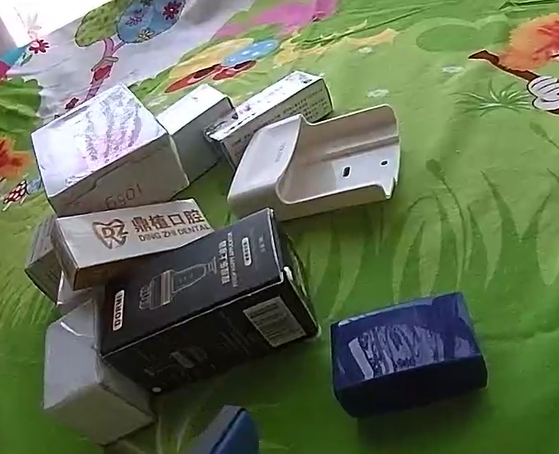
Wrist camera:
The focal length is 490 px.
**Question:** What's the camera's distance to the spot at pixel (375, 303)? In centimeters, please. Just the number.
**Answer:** 19.3

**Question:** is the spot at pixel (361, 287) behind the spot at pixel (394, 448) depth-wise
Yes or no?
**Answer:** Yes

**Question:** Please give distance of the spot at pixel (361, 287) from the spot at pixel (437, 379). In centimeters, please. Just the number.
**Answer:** 6.3

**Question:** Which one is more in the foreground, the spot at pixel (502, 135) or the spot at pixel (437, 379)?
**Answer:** spot at pixel (437, 379)

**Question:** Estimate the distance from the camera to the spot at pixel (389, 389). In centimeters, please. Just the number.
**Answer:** 14.8

